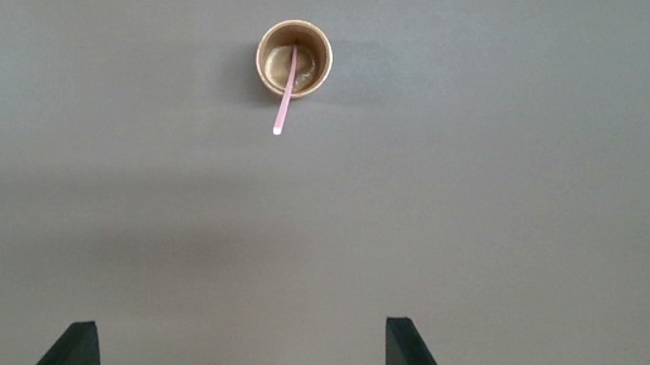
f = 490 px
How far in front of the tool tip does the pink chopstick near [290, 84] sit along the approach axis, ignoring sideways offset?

~17.0 inches

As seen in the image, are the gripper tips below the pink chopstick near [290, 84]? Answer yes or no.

Yes

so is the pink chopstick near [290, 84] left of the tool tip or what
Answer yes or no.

No

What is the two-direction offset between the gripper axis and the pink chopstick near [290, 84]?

1.3 inches right; 3.5 inches up

